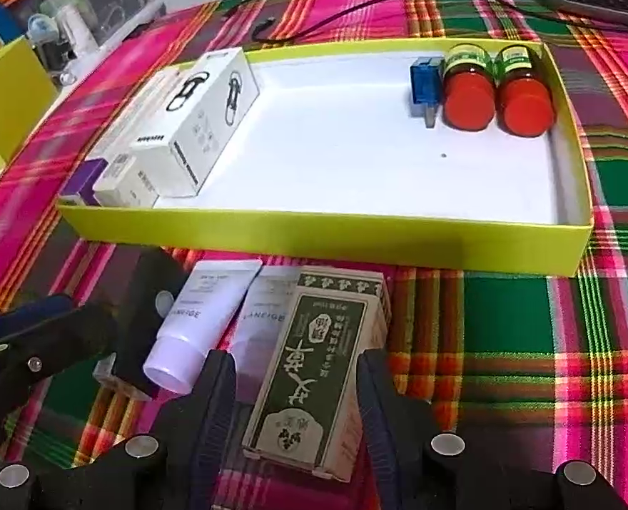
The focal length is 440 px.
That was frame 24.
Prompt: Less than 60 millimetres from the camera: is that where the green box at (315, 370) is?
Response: No

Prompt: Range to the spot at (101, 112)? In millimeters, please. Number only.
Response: 379

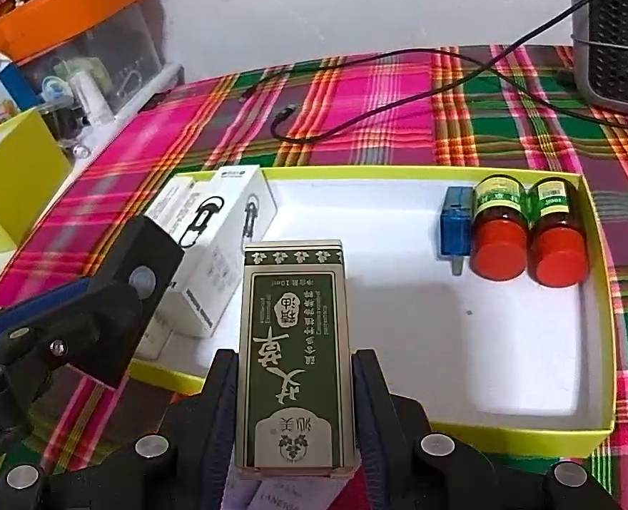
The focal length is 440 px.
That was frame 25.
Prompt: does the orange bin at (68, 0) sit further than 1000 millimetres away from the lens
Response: No

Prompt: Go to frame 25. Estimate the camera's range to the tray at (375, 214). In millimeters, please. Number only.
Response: 277

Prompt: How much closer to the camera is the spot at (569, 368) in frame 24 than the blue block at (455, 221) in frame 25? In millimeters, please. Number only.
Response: 65

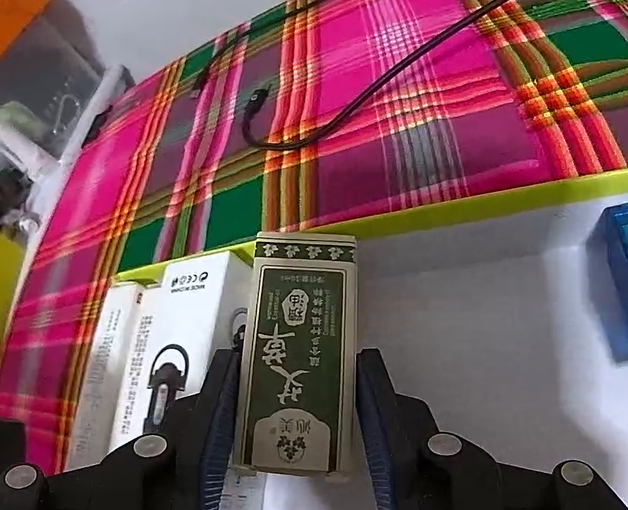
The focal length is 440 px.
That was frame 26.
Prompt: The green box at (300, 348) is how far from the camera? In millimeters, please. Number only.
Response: 117

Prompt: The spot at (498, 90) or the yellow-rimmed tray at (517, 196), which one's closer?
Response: yellow-rimmed tray at (517, 196)

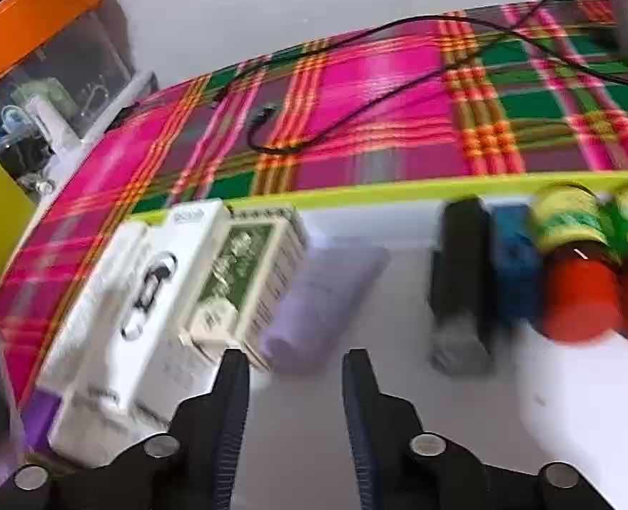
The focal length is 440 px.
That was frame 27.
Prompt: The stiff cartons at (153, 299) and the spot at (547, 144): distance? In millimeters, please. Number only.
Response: 211

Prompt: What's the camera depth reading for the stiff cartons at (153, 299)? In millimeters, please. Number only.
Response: 170

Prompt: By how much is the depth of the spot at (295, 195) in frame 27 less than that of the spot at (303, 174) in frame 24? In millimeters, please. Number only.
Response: 40

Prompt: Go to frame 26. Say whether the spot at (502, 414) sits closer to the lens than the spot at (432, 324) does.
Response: Yes

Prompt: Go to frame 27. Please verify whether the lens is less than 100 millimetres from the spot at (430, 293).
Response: No

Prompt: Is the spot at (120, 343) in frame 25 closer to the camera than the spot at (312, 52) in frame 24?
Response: Yes

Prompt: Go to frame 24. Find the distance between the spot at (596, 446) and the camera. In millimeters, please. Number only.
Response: 123

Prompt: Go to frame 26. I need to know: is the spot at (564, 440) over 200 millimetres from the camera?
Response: No

